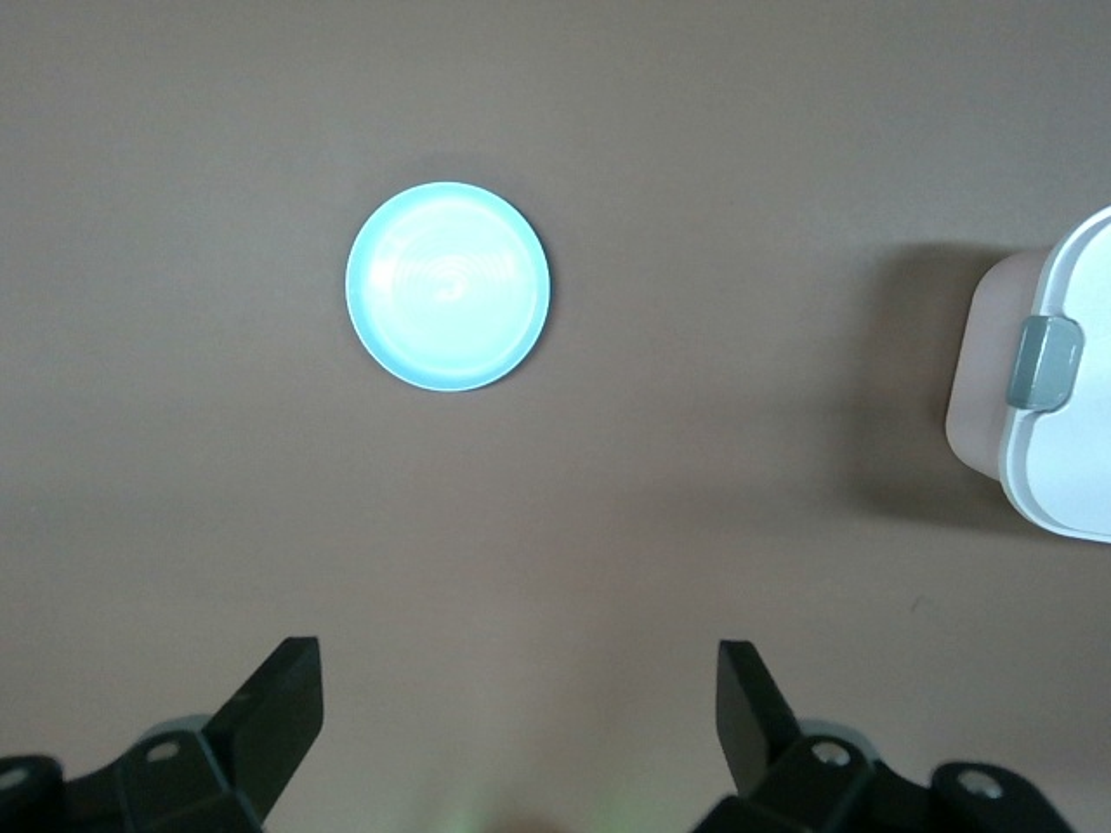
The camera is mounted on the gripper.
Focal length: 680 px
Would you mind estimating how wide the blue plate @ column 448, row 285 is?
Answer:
Something like 0.184 m.
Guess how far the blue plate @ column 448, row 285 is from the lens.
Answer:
0.611 m from the camera.
